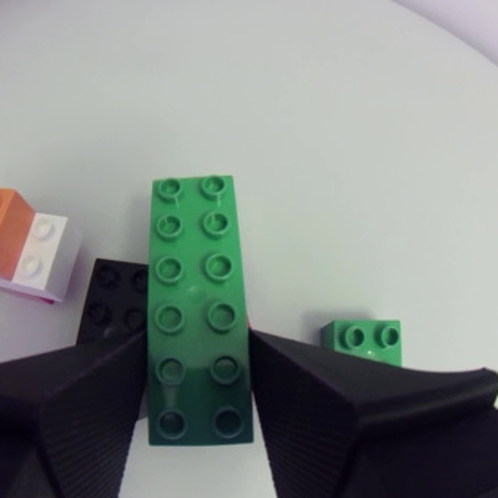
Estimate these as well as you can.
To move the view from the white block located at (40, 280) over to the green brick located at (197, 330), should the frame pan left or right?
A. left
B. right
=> B.
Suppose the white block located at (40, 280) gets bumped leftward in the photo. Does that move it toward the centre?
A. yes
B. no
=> B.
